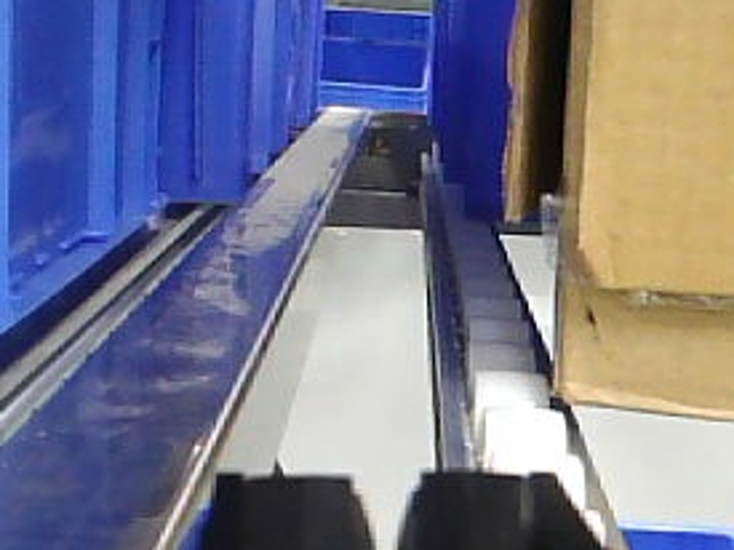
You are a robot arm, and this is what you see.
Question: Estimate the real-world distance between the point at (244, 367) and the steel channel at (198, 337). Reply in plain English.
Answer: Roughly 2.4 cm.

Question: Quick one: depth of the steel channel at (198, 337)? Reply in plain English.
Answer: Roughly 39.2 cm from the viewpoint.

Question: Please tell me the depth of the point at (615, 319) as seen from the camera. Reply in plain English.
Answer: Approximately 34.9 cm.

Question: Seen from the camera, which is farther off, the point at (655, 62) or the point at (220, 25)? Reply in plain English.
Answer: The point at (220, 25), I'd say.

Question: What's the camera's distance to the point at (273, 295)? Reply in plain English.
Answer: 43.5 cm from the camera.

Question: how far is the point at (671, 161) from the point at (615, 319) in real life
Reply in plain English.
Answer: Straight line: 4.6 cm.

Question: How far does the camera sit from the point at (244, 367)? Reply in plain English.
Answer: 37.5 cm or so.

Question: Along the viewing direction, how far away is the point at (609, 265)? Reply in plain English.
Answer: It's 33.5 cm away.

